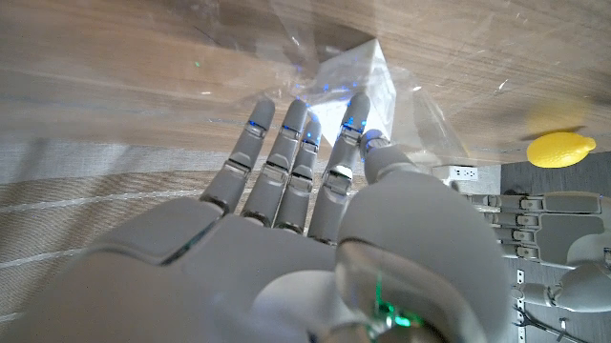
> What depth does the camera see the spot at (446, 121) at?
Approx. 32.1 cm
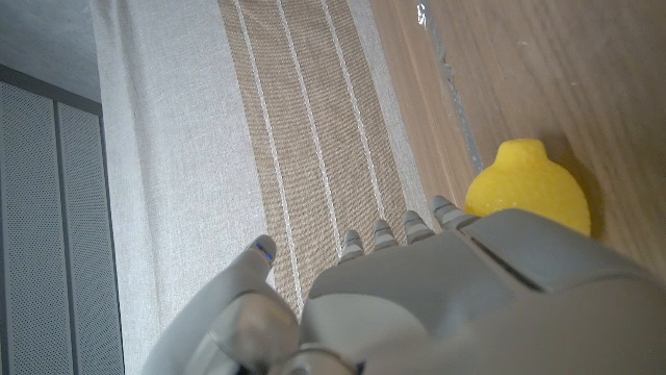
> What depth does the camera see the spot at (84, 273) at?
Approx. 101.8 cm
